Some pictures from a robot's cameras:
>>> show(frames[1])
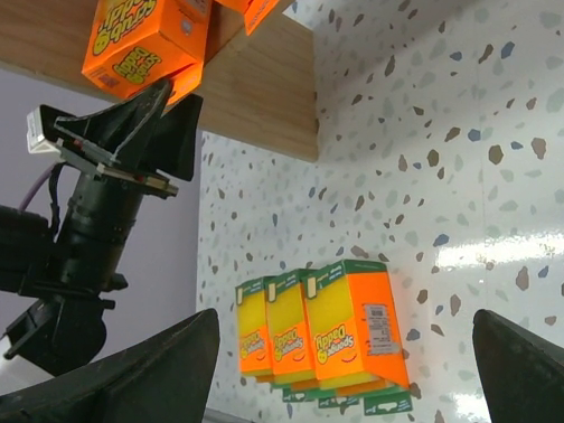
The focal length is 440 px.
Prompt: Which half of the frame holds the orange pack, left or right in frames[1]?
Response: Left.

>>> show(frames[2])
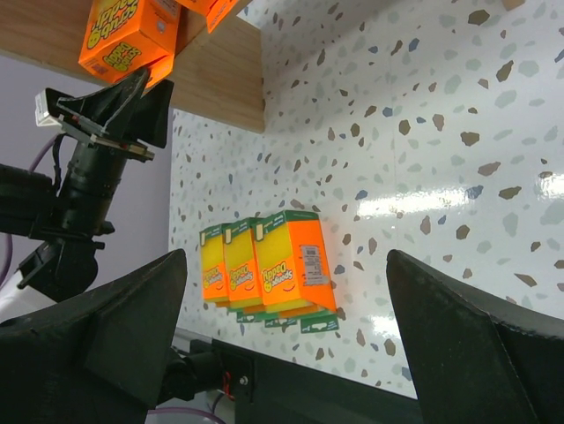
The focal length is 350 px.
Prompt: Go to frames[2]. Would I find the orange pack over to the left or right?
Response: Left.

